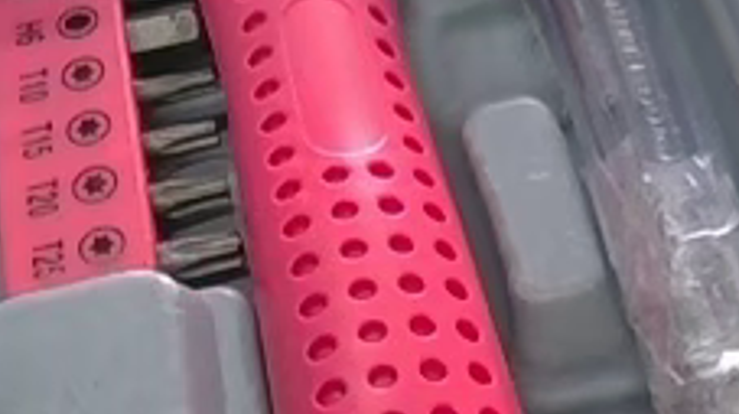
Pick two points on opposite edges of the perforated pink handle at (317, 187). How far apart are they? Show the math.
Actual size ≈ 2.0 cm
Edges: (243, 209), (437, 154)
Size in the image = √((437 − 243)² + (209 − 154)²) = 202 px
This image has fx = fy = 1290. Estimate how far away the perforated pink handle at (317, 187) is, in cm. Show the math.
Depth = focal length × actual size ÷ size in the image = 1290 × 2.0 ÷ 202 = 12.8 cm
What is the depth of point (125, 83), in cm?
14.0
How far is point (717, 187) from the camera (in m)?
0.125
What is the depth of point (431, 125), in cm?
14.3
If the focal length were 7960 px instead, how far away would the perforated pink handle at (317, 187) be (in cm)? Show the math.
Depth = focal length × actual size ÷ size in the image = 7960 × 2.0 ÷ 202 = 78.8 cm
